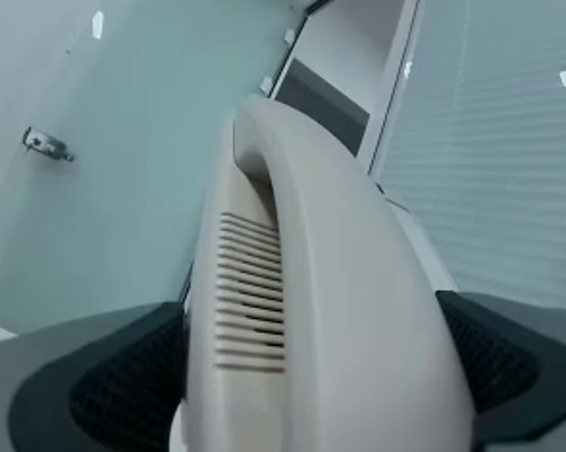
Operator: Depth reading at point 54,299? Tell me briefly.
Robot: About 1096 mm from the camera.
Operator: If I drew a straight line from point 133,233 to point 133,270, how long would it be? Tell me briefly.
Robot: ~164 mm
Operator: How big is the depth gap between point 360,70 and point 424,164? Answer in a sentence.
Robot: My estimate is 1323 mm.
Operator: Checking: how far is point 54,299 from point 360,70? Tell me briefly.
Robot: approx 2231 mm
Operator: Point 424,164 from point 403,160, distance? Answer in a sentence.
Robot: That's roughly 53 mm.
